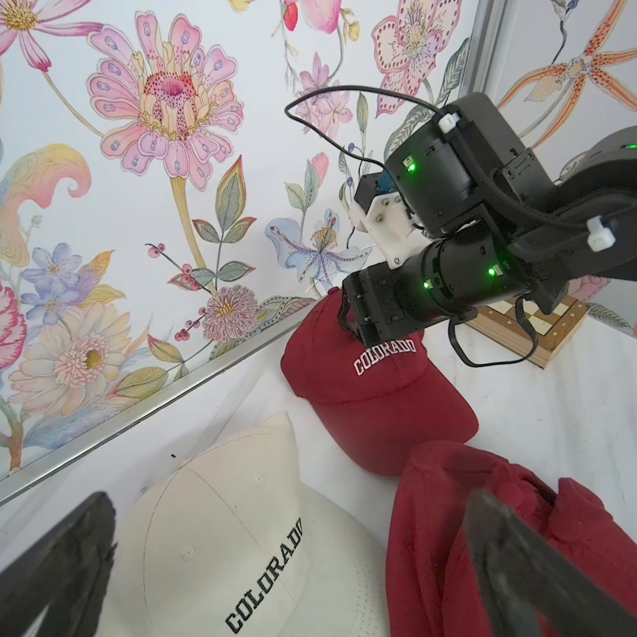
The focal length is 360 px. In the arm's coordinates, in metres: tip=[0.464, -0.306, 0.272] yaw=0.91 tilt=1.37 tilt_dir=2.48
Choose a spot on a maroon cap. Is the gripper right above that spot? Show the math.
Maroon cap: pixel (386, 403)
Spot straight below the gripper: below the picture
Error right in the picture: about 0.096 m
Error up in the picture: about 0.200 m
Picture right, in the arm's axes = (cos(yaw), sin(yaw)) = (cos(0.91), sin(0.91)) = (0.614, 0.790)
Picture up, in the arm's axes = (-sin(yaw), cos(yaw)) = (-0.790, 0.614)
Move = error right * picture right + error up * picture up = 0.096 * (0.614, 0.790) + 0.200 * (-0.790, 0.614) = (-0.099, 0.199) m
New position = tip + move = (0.464, -0.306) + (-0.099, 0.199) = (0.365, -0.107) m
Distance to move = sqrt((-0.099)^2 + 0.199^2) = 0.222 m
Lined up (within 0.02 m)? 0.222 >= 0.02, so no
